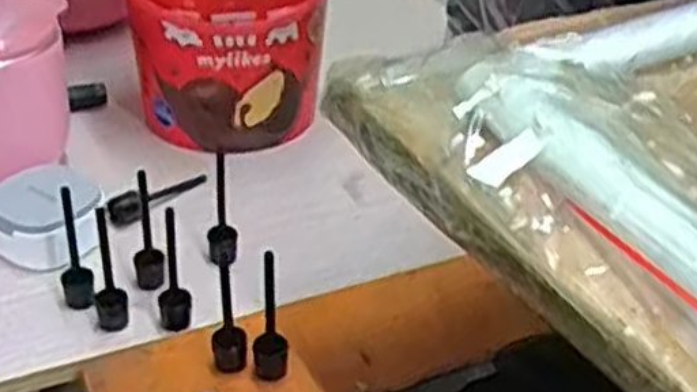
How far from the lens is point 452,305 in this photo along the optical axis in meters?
0.465

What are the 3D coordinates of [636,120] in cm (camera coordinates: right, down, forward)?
(9.6, -2.5, 33.0)

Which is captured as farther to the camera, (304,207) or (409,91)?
(304,207)

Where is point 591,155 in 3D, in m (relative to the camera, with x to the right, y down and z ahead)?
(0.074, -0.012, 0.303)

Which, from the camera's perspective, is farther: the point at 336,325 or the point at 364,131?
the point at 336,325

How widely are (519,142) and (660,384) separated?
0.098m

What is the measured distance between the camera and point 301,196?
21.55 inches

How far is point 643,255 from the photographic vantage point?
0.273 m

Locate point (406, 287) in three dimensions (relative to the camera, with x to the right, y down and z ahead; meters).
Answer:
(0.028, 0.044, 0.478)

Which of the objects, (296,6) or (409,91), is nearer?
(409,91)

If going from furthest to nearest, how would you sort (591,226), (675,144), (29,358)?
(29,358) → (675,144) → (591,226)

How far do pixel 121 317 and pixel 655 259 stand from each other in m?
0.265

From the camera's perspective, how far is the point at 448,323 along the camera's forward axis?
17.90 inches

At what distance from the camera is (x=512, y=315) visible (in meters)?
0.454

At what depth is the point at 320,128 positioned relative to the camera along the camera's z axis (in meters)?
0.602

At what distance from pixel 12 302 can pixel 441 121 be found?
24.4 centimetres

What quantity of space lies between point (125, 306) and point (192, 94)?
150 mm

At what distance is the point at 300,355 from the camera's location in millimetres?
431

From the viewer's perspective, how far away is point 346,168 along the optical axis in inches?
22.47

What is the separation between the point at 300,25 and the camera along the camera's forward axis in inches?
21.65

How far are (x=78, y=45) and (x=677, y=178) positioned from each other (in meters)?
0.471

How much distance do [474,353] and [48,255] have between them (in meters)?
0.213

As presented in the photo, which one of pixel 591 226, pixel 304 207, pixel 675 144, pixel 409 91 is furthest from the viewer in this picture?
pixel 304 207
